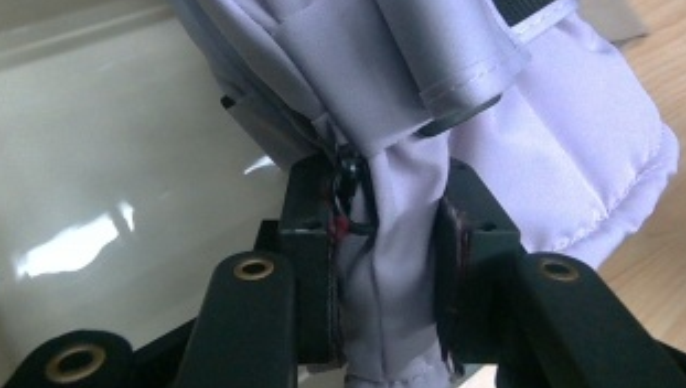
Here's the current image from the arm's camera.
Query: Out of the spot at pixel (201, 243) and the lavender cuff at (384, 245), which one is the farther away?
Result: The spot at pixel (201, 243)
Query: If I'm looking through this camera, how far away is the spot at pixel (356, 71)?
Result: 8.3 cm
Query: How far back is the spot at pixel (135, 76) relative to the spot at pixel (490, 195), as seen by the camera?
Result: 17.4 cm
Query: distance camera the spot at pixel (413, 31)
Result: 7.6 cm
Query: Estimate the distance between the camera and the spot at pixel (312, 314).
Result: 7.9 cm
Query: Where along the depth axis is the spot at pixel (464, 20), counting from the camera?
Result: 7.3 cm
